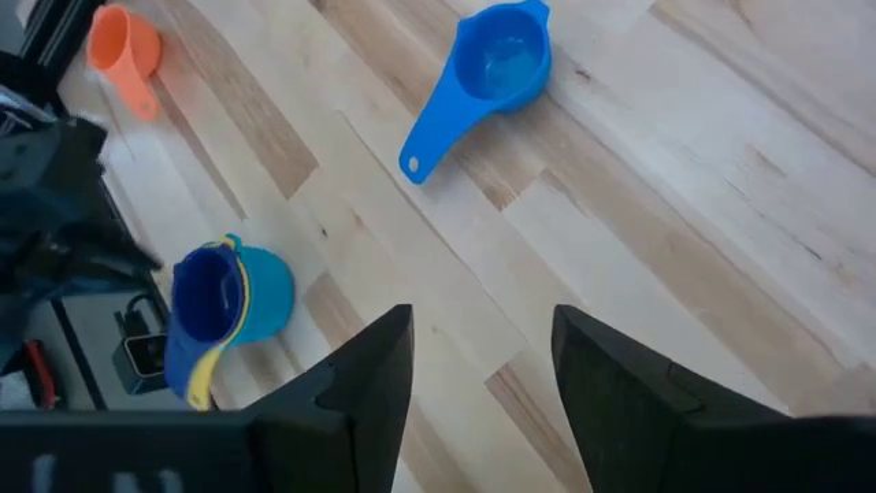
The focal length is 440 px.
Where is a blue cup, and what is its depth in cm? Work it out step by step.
Location: (211, 271)
Edges: (165, 364), (270, 253)
Apparent span = √((270 − 165)² + (364 − 253)²) = 153 px
True span ≈ 12.4 cm
Distance = focal length × true span / apparent span = 440 × 12.4 / 153 = 35.7 cm
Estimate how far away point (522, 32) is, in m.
0.295
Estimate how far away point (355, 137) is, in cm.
36.8
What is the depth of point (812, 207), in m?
0.238
